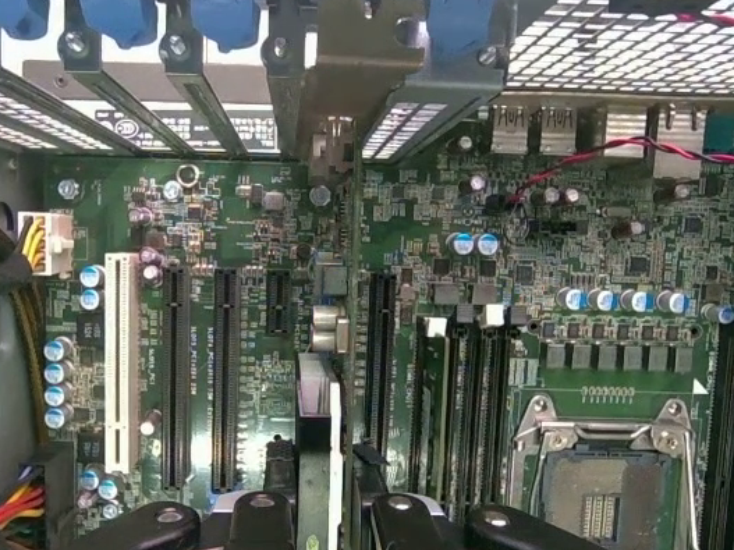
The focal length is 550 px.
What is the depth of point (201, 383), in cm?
22.3
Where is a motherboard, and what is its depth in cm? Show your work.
Position in the image: (521, 348)
Endpoints: (47, 316), (716, 371)
Span in pixels = √((716 − 47)² + (371 − 316)²) = 671 px
Physical span ≈ 27.4 cm
Distance from the camera = focal length × physical span ÷ span in pixels = 550 × 27.4 ÷ 671 = 22.5 cm
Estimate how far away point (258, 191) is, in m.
0.218
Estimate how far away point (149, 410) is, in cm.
22.2
